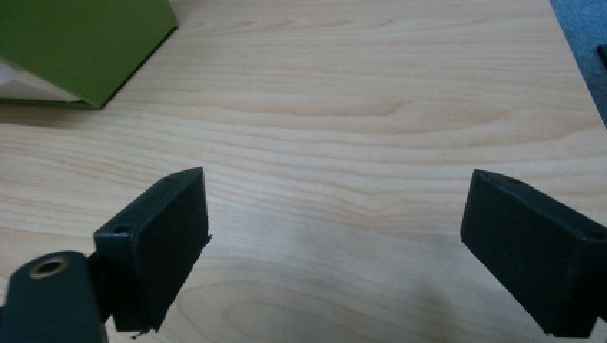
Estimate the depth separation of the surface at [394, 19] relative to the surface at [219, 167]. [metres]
0.072
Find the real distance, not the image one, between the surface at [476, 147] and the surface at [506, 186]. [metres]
0.080
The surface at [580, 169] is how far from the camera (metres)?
0.134
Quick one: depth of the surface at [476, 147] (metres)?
0.149
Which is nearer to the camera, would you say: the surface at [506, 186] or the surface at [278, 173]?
surface at [506, 186]
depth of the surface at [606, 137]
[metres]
0.142
